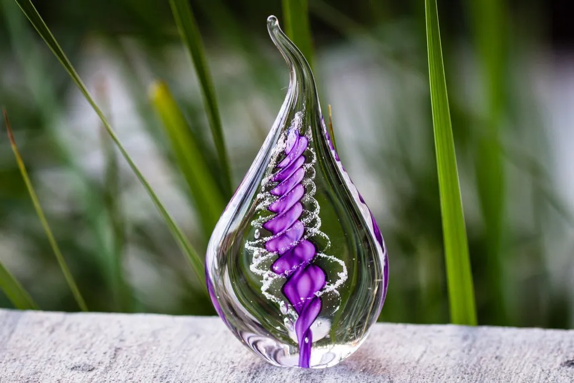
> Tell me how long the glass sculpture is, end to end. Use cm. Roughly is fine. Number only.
14
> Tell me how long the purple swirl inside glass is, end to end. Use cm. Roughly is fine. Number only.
9
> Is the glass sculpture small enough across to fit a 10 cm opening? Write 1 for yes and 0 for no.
1
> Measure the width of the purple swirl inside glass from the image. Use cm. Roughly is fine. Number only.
2
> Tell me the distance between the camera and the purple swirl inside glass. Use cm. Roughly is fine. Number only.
38
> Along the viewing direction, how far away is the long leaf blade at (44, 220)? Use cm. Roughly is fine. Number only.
43
